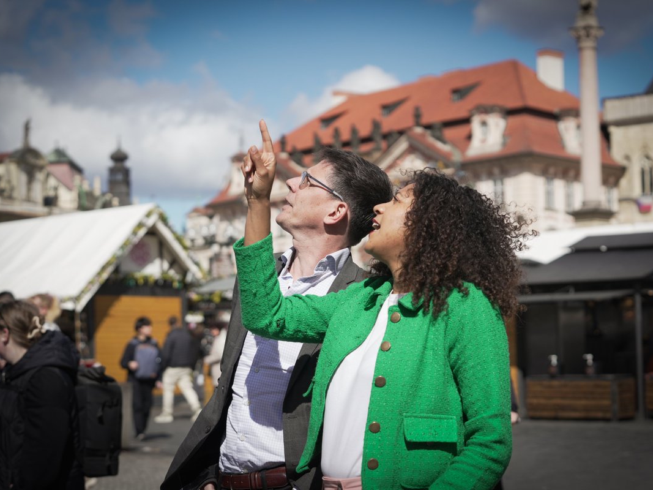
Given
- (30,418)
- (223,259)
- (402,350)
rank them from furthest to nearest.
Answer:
(223,259)
(30,418)
(402,350)

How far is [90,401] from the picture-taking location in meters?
5.85

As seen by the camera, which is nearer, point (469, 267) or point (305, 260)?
point (469, 267)

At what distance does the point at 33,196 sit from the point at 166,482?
72.8 metres

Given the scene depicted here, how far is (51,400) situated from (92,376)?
124 centimetres

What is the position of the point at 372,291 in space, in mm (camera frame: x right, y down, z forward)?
(139, 140, 3037)

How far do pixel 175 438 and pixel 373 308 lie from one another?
12322mm

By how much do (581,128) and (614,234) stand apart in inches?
615

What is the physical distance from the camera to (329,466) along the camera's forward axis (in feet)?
9.18

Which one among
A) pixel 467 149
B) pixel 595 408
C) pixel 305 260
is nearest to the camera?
pixel 305 260

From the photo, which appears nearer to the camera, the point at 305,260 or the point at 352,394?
the point at 352,394

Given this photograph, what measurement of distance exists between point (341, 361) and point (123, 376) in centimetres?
1747

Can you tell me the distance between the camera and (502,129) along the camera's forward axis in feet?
183

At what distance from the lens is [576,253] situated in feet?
65.0

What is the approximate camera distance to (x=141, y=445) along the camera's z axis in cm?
1397

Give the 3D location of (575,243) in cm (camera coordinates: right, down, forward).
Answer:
(504, -3, 2024)

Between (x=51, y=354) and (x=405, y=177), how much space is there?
2562 millimetres

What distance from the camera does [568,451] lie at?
12.7 metres

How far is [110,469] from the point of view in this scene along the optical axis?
235 inches

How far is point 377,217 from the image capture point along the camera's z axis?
300 centimetres

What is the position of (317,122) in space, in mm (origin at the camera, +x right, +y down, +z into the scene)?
(-608, -8726, 71454)

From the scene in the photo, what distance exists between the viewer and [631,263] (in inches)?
701

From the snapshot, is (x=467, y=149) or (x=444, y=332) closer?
(x=444, y=332)
